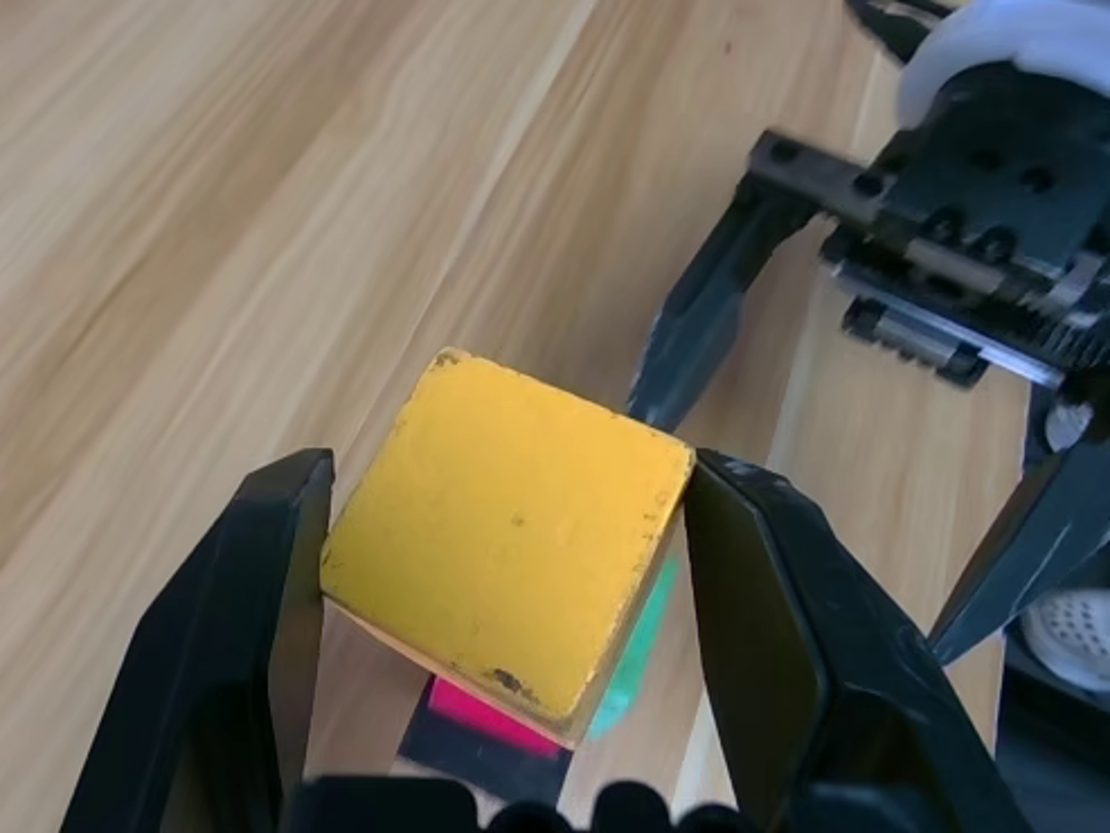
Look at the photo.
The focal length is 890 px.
will need to grip the yellow block, how wide is it
Give it in millimeters. No need to be exact. Digits only.
40
What is the distance between the camera and the yellow block (millimeters)? No need to be exact. Digits only.
115
